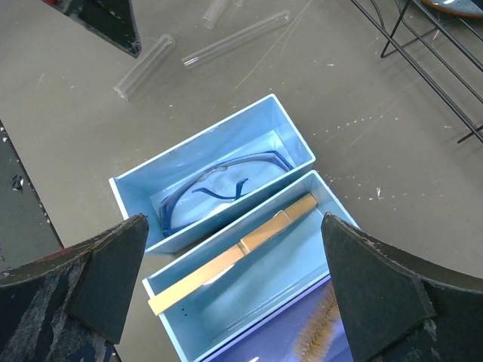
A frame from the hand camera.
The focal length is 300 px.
**Swinging the camera left or right: which one points it more at the rack at (460, 34)? Answer in JSON.**
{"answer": "right"}

**If the robot grabbed at the view's centre and missed the rack at (460, 34), which way should the next attempt move, left or right? Answer in JSON.**
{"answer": "right"}

